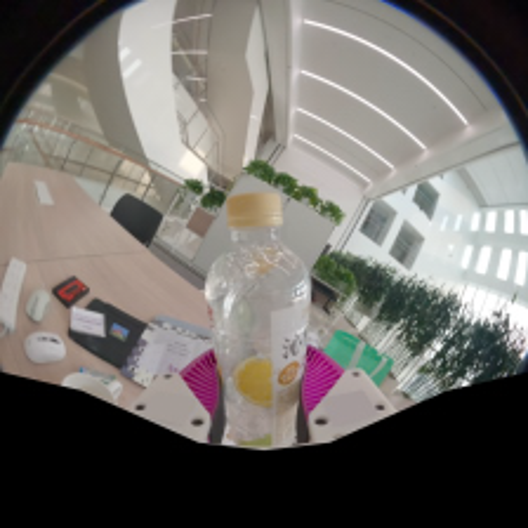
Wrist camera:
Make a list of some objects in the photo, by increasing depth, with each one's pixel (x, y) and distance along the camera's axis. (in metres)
1. black folder: [123, 331], 0.394 m
2. white card: [168, 352], 0.428 m
3. patterned notebook: [166, 345], 0.446 m
4. black office chair: [133, 213], 1.271 m
5. green potted plant: [262, 170], 2.892 m
6. green potted plant: [284, 182], 2.938 m
7. green potted plant: [305, 194], 2.956 m
8. green potted plant: [328, 208], 2.976 m
9. green potted plant: [328, 269], 3.005 m
10. green potted plant: [192, 185], 3.050 m
11. green potted plant: [213, 199], 3.103 m

